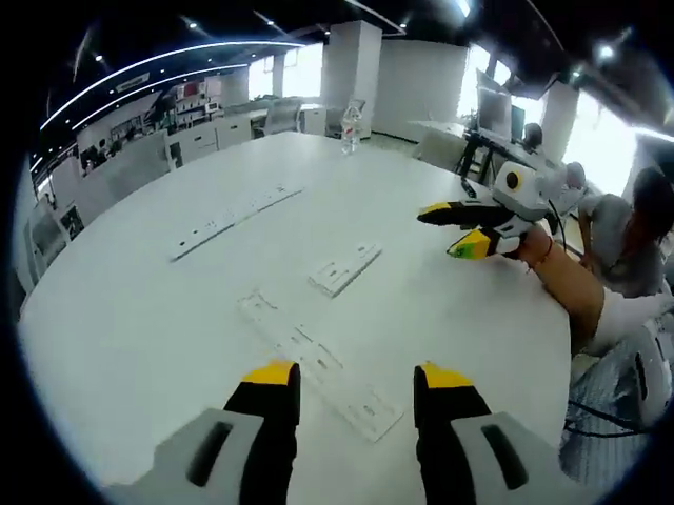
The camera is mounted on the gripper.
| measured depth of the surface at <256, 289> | 19.0cm |
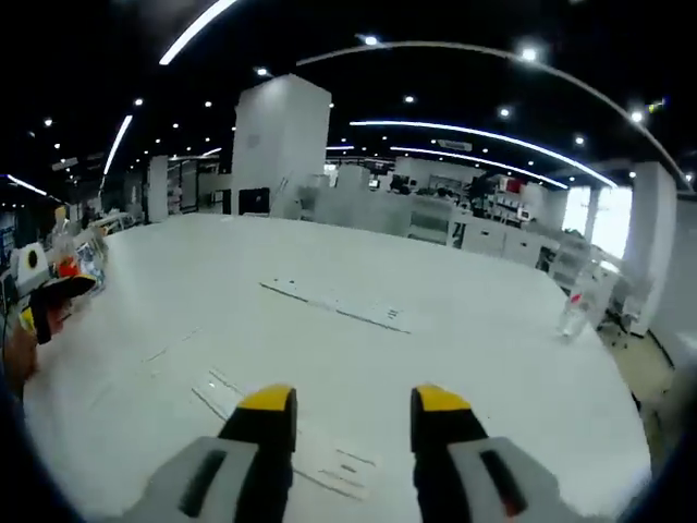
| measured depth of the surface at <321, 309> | 35.6cm |
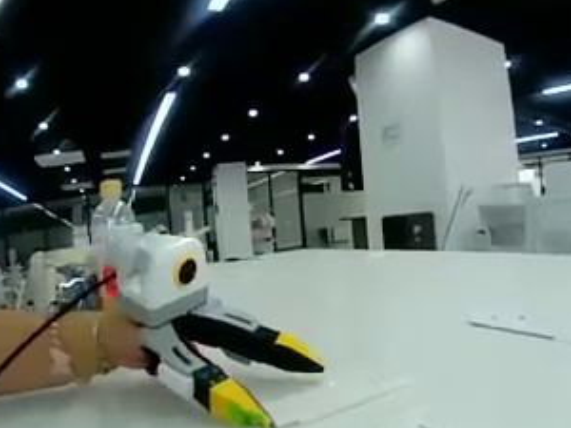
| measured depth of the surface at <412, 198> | 298.9cm |
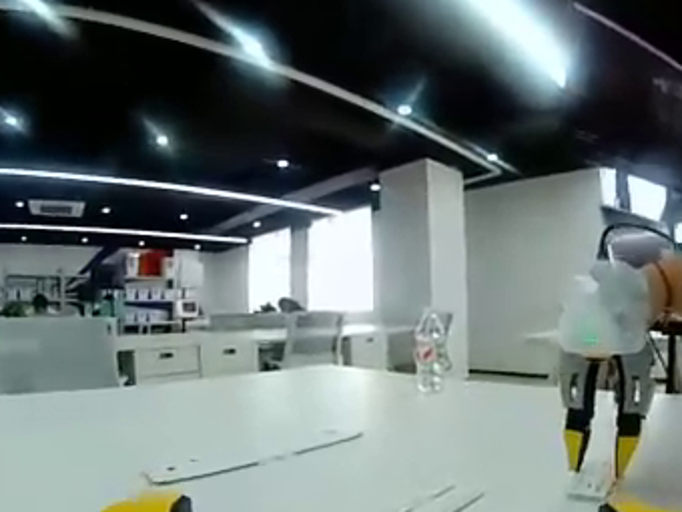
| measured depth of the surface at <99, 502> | 30.3cm |
